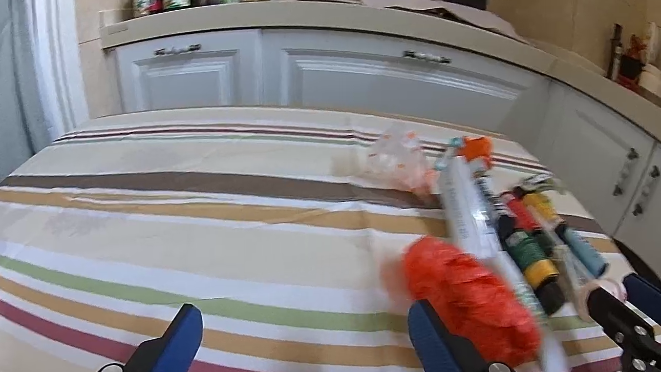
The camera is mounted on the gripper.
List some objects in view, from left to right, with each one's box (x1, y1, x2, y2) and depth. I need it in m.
clear plastic bag: [366, 125, 436, 194], 0.261 m
orange plastic object: [403, 237, 540, 367], 0.125 m
orange plastic object: [457, 136, 493, 169], 0.298 m

